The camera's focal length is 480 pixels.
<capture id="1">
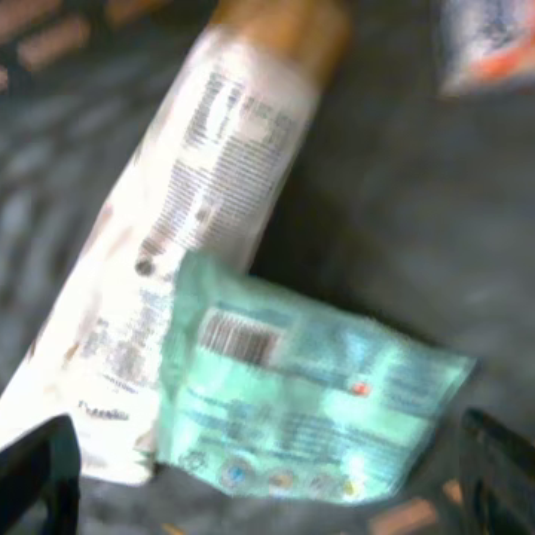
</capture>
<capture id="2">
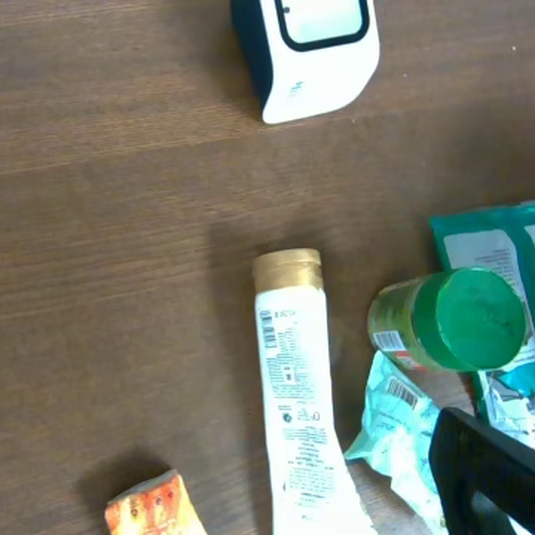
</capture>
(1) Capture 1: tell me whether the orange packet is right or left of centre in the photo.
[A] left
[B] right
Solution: B
